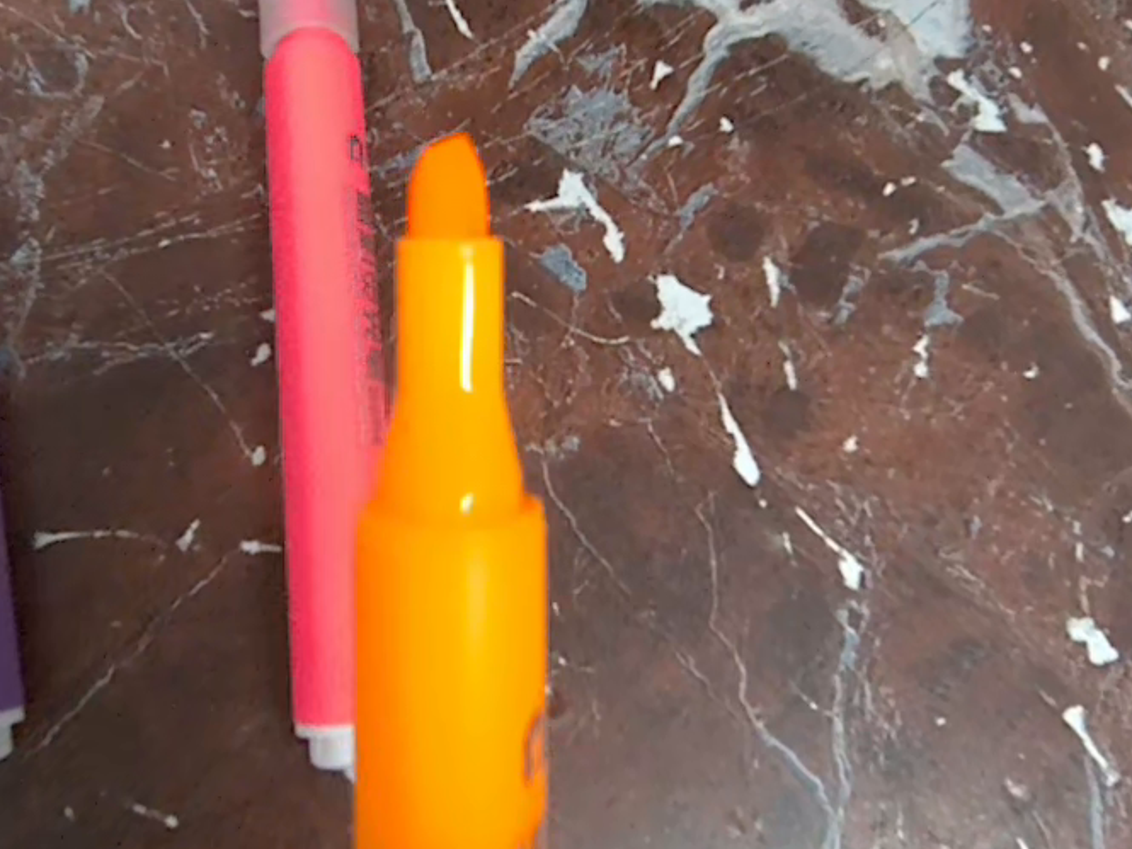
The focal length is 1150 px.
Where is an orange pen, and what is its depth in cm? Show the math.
Pixel: (446, 822)
Edge pixels: (358, 740), (540, 740)
Apparent size = 540 - 358 = 182 px
Actual size ≈ 1.2 cm
Distance from the camera = focal length * actual size / apparent size = 1150 * 1.2 / 182 = 7.6 cm
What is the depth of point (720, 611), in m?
0.176
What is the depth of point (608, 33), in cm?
19.5
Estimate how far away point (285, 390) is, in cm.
16.6
